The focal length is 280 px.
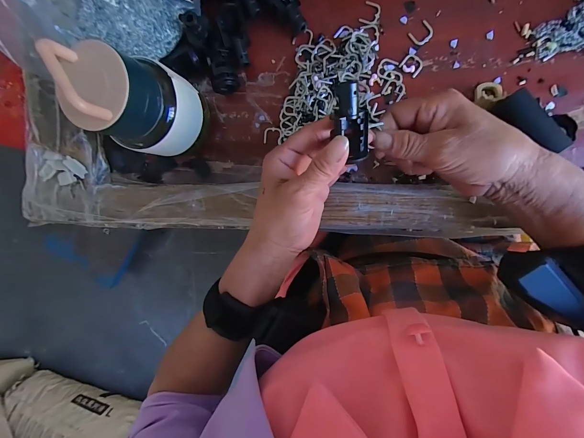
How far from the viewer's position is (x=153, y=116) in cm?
22.1

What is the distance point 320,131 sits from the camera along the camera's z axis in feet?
0.684

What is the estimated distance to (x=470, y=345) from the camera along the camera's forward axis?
0.463 ft

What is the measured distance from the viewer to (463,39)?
25.6 centimetres

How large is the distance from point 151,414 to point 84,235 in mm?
1026

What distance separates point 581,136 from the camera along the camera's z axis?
0.819 ft

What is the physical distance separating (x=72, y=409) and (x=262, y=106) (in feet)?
4.836

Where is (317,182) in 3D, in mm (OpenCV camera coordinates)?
(18, -25, 193)

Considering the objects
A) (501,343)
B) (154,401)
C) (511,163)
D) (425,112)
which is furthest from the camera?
(154,401)

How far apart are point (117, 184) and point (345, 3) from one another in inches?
11.82

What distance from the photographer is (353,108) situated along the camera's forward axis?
0.186m

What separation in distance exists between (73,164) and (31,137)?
52 mm

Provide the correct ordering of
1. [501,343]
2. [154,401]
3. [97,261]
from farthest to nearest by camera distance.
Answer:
[97,261] > [154,401] > [501,343]

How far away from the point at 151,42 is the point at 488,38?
309mm

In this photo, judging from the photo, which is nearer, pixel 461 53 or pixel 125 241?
pixel 461 53

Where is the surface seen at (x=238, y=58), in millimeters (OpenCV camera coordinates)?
(-52, -155, 269)

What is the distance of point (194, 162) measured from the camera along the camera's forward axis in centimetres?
30.5

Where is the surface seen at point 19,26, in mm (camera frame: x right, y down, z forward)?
(-209, -148, 214)

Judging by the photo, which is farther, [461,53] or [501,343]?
[461,53]

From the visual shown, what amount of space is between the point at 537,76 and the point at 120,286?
130.7 centimetres

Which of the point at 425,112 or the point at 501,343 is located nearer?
the point at 501,343

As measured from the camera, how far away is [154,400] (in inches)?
9.50

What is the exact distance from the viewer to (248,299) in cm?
23.1
